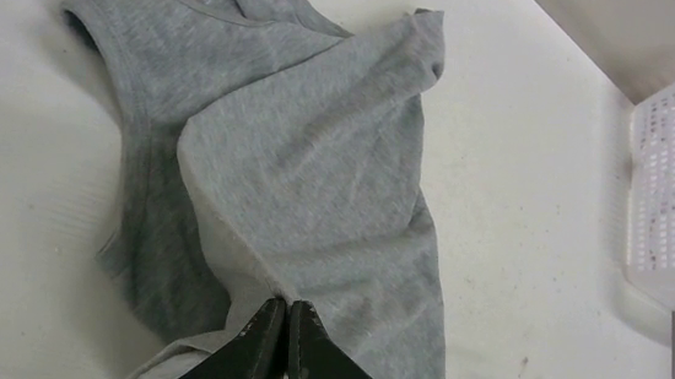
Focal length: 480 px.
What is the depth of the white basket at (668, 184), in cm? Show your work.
Physical size ≈ 29.7 cm
Edge pixels: (665, 88), (665, 304)
Size in pixels = 304 − 88 = 216 px
Distance = focal length × physical size ÷ size in pixels = 480 × 29.7 ÷ 216 = 66.0 cm
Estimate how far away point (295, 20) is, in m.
0.347
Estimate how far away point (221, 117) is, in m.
0.296
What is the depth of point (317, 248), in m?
0.335
